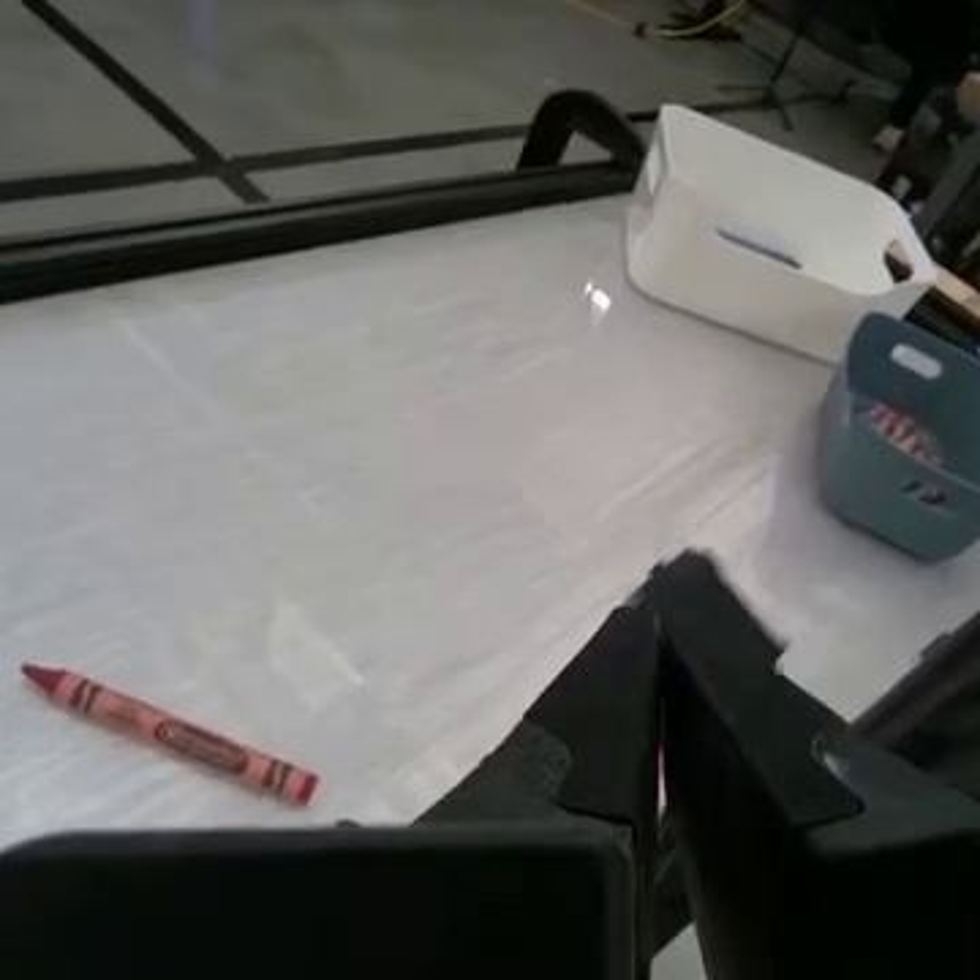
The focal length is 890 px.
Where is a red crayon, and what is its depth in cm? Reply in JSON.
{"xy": [175, 733], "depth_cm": 26.7}
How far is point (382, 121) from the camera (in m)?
2.338
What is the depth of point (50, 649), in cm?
27.7
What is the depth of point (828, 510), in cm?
50.0
